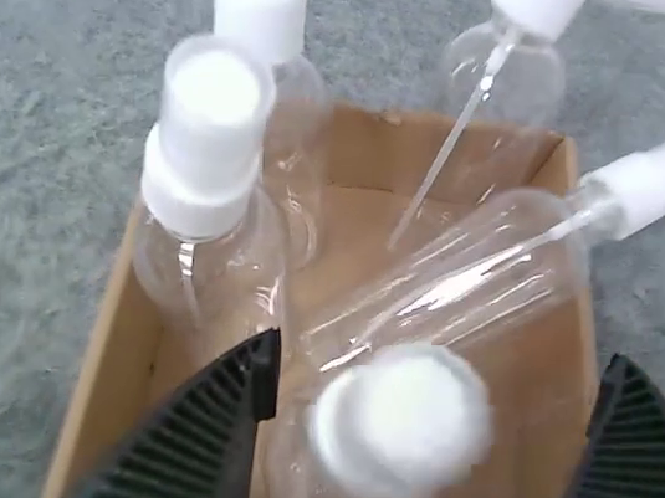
Prompt: Quick one: depth of the point at 344,178?
Options: 55.7 centimeters | 29.7 centimeters
Response: 29.7 centimeters

Prompt: Please tell me the depth of the point at 633,88 as seen from the camera.
Options: 36.5 centimeters | 17.0 centimeters
Response: 36.5 centimeters

Prompt: What distance is the point at 403,68 from the camera at?
Options: 19.5 centimeters | 36.3 centimeters | 5.6 centimeters | 10.5 centimeters
Response: 36.3 centimeters

Prompt: Which of the two, the point at 223,434 or the point at 75,350, is further from the camera?
Options: the point at 223,434 | the point at 75,350
Response: the point at 75,350

Prompt: I'm checking: the point at 371,148 further than 50 centimeters from the camera?
Options: Yes | No
Response: No

